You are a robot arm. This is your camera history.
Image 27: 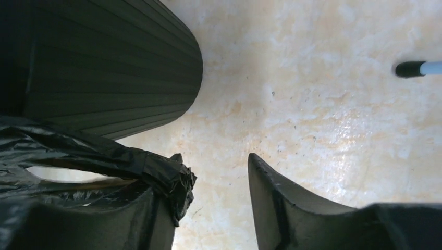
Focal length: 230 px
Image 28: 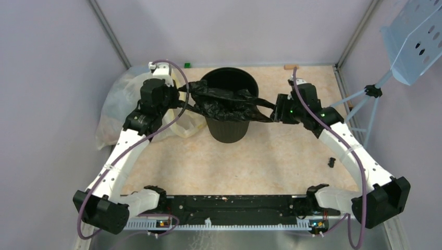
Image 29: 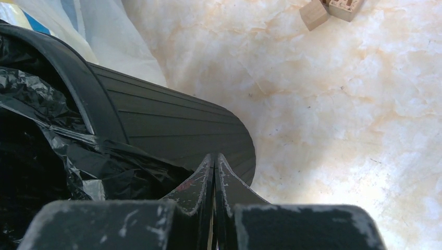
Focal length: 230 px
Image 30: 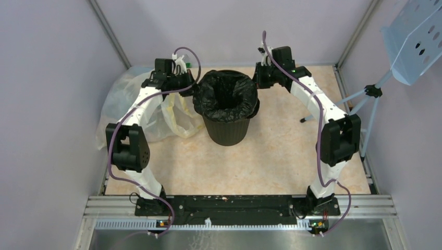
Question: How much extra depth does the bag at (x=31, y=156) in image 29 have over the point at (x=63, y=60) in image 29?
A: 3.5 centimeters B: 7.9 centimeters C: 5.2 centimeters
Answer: B

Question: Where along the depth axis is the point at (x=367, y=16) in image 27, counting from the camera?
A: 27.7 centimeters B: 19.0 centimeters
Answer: A

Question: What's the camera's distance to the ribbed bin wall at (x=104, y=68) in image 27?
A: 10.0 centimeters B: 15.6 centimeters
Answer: B

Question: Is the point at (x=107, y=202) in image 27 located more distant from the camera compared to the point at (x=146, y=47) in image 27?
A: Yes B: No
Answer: B

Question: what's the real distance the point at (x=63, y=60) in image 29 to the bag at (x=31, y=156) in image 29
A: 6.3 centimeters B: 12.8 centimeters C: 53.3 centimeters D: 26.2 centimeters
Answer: B

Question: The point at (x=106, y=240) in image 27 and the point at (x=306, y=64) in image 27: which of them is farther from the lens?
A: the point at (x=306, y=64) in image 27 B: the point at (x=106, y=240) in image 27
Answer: A

